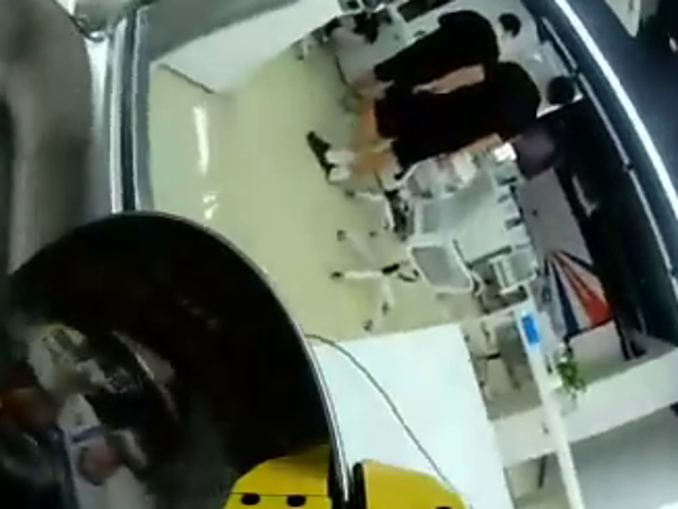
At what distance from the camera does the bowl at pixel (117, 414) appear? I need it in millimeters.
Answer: Around 157 mm.
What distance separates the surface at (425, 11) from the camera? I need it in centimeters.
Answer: Around 411.4 cm.
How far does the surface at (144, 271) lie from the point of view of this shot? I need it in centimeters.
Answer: Around 15.8 cm.
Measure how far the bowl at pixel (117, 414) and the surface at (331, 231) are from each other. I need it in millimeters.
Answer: Around 2486 mm.
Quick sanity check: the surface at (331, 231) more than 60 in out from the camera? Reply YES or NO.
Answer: YES.
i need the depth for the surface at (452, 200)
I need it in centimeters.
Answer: Around 236.0 cm.
